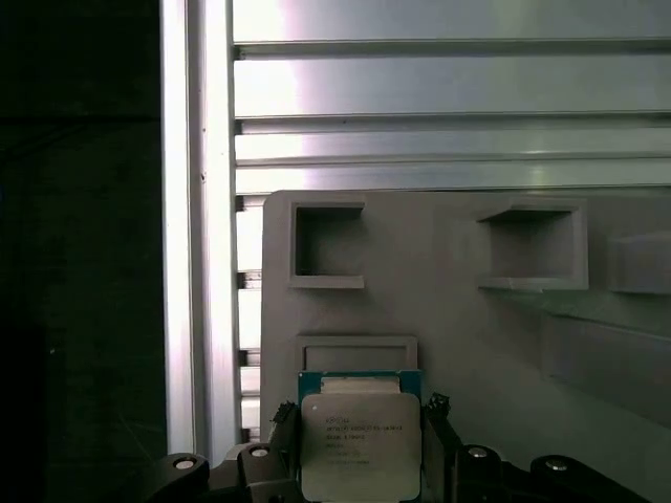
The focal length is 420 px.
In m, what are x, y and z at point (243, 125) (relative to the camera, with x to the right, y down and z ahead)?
(-0.048, -0.070, 0.220)

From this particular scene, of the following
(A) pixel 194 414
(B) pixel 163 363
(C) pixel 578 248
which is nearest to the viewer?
(C) pixel 578 248

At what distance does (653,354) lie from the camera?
13.9 cm

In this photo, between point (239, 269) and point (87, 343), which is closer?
point (239, 269)

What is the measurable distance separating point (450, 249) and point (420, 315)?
36mm

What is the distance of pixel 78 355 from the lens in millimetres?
1030

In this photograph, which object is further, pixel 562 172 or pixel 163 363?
pixel 163 363

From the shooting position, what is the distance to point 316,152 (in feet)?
0.716

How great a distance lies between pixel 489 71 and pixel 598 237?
10.4cm

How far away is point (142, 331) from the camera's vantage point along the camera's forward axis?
1.032m

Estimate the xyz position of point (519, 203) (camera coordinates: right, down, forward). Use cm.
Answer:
(7.9, -2.3, 17.6)

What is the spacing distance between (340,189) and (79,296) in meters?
1.051

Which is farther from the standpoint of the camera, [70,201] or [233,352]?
[70,201]

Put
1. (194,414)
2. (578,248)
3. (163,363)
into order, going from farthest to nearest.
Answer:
1. (163,363)
2. (194,414)
3. (578,248)

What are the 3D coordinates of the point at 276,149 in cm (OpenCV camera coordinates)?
(-3.0, -5.7, 21.8)

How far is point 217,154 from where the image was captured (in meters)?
0.216

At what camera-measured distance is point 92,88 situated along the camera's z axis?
41.24 inches

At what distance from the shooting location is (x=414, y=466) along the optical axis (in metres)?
0.147

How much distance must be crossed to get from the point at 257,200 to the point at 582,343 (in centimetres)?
16.8

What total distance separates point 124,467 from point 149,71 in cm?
99.9

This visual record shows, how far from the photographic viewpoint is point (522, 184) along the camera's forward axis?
219 millimetres

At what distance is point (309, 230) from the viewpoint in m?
0.208

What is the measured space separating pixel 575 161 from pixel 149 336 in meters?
1.034
